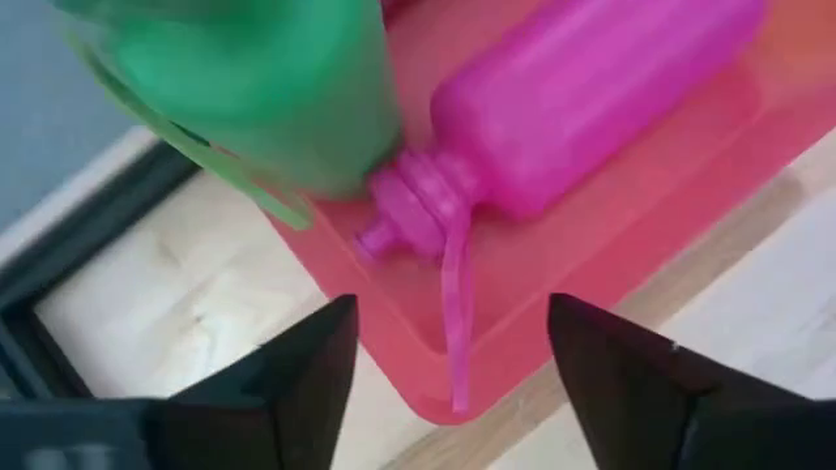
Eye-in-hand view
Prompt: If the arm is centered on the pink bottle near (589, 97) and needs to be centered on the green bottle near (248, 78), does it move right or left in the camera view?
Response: left

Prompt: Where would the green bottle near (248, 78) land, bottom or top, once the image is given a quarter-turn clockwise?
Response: top

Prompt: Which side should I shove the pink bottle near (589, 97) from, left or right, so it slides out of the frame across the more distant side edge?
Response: right

